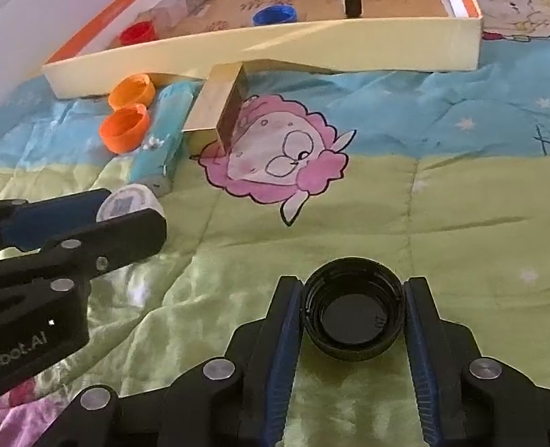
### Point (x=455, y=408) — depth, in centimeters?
Maybe 6.5 cm.

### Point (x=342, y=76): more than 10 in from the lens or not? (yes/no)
No

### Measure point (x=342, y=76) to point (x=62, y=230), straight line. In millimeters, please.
Just about 164 mm.

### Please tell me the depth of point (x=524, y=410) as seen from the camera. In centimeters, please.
It's roughly 5.7 cm from the lens.

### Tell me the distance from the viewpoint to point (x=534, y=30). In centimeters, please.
Roughly 22.4 cm.

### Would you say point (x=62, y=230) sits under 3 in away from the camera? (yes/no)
No

